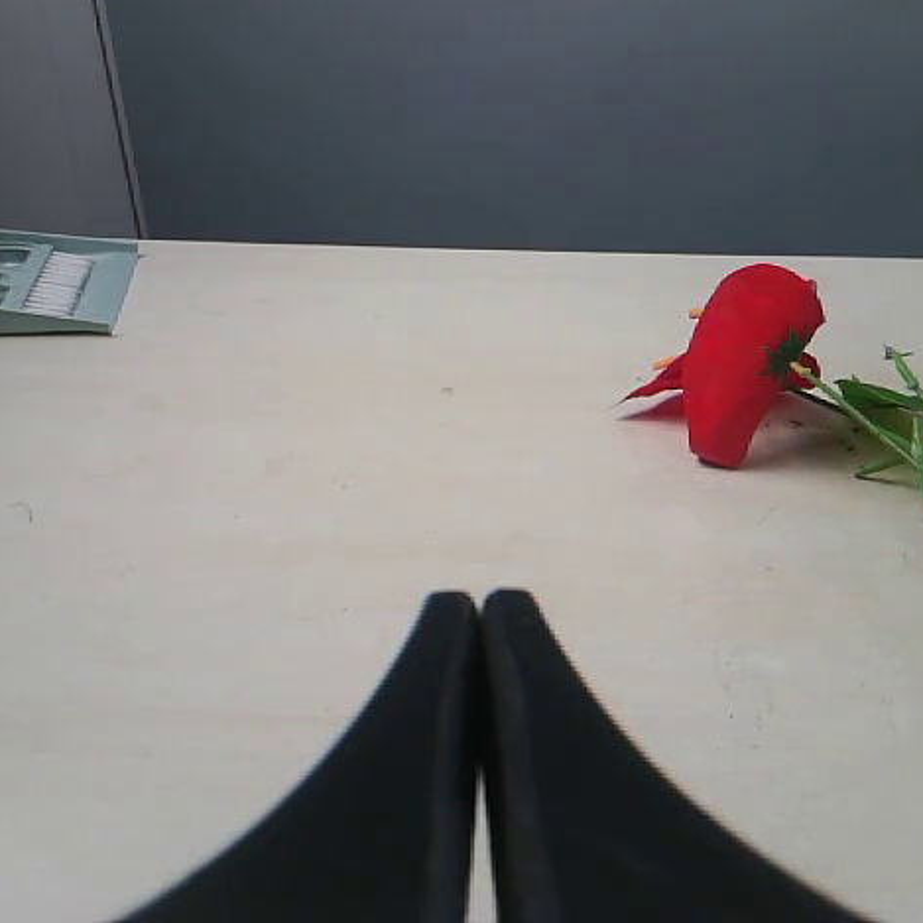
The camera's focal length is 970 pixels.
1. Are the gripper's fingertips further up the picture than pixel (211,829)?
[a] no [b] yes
[b]
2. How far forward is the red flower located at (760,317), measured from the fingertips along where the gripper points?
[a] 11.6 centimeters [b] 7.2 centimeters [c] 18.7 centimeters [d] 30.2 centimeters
[d]
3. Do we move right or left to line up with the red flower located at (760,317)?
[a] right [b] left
[a]
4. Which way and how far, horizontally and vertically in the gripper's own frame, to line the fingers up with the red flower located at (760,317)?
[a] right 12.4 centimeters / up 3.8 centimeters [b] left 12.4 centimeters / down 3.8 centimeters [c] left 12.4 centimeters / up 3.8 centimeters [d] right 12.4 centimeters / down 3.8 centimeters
[d]
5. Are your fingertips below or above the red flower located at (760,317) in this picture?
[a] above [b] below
[b]
